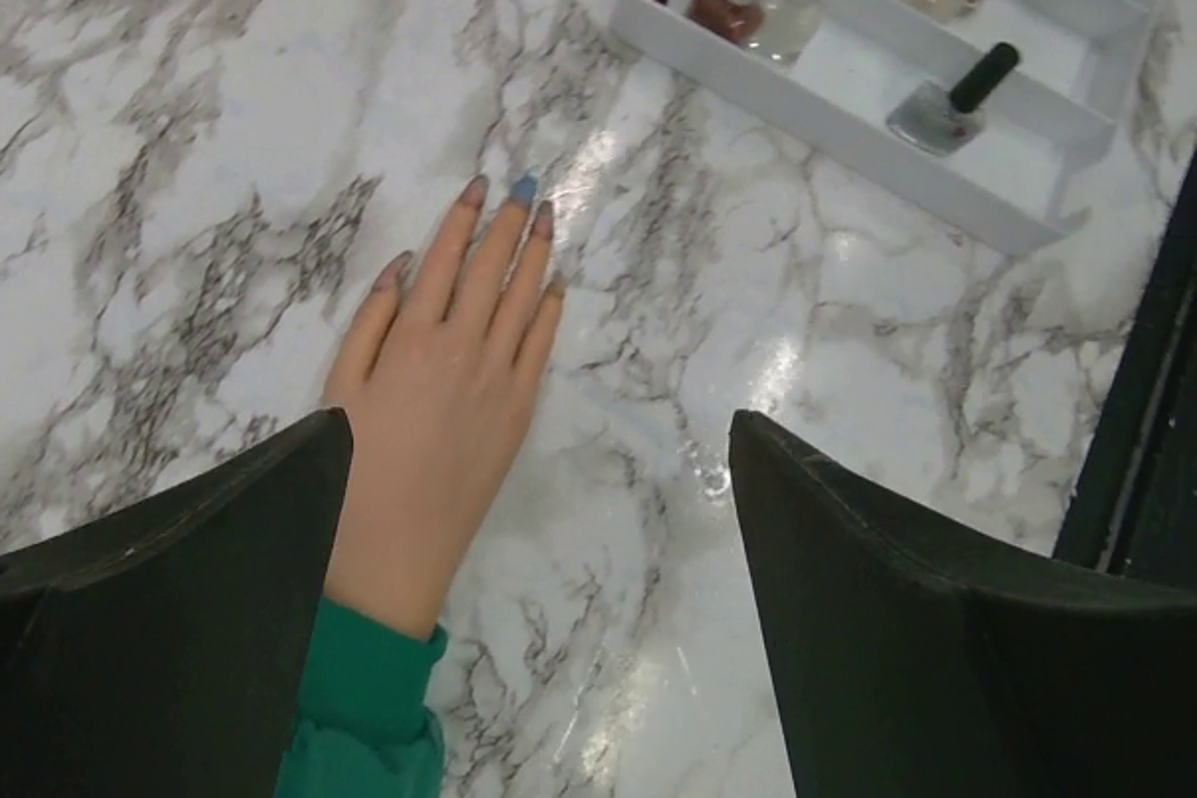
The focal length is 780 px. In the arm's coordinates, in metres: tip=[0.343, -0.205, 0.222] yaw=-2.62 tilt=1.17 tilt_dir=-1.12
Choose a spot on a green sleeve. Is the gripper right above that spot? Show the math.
Green sleeve: pixel (366, 737)
Spot straight below the gripper: (490, 499)
Offset right in the image ≈ -0.042 m
Offset up in the image ≈ -0.081 m
Image right, in the arm's axes = (cos(yaw), sin(yaw)) = (cos(-2.62), sin(-2.62)) = (-0.867, -0.498)
Image up, in the arm's axes = (-sin(yaw), cos(yaw)) = (0.498, -0.867)
Move = offset right · image right + offset up · image up = -0.042 · (-0.867, -0.498) + (-0.081) · (0.498, -0.867) = (-0.004, 0.091) m
Goal = tip + move = (0.343, -0.205) + (-0.004, 0.091) = (0.339, -0.114) m
Distance to move = √((-0.004)² + 0.091²) = 0.091 m
Lined up (within 0.02 m)? 0.091 ≥ 0.02, so no
